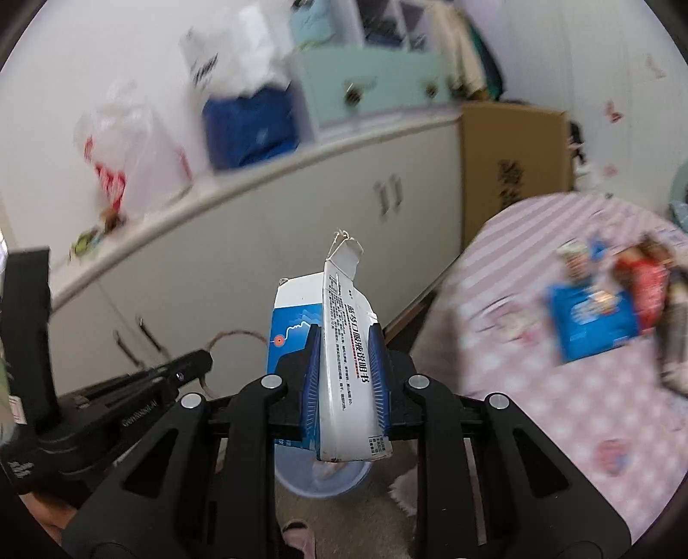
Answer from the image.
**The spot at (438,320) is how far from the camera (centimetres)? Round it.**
About 25 cm.

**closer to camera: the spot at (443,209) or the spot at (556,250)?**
Closer: the spot at (556,250)

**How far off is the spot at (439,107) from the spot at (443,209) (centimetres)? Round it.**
About 46 cm apart.

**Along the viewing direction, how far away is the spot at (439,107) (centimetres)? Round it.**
96 cm, roughly.

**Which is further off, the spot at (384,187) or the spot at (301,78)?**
The spot at (384,187) is further away.

